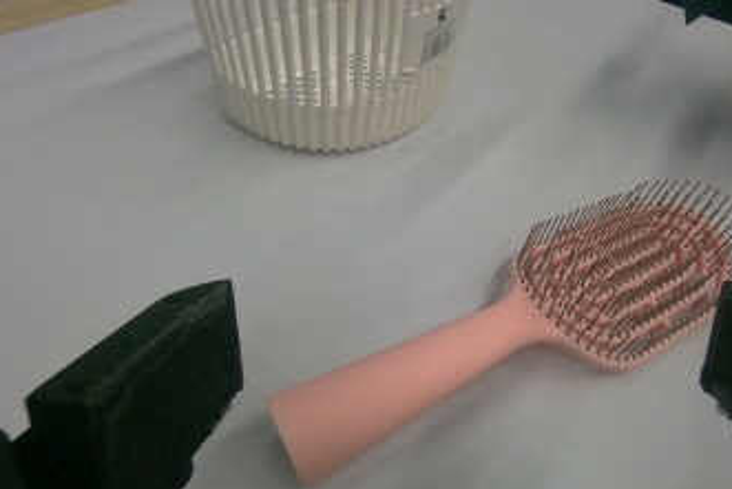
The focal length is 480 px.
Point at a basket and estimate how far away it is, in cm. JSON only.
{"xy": [332, 69], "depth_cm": 22.3}
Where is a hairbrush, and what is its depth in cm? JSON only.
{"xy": [622, 268], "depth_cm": 22.4}
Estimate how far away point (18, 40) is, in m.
0.296
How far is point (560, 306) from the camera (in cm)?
19.9
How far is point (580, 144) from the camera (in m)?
0.310
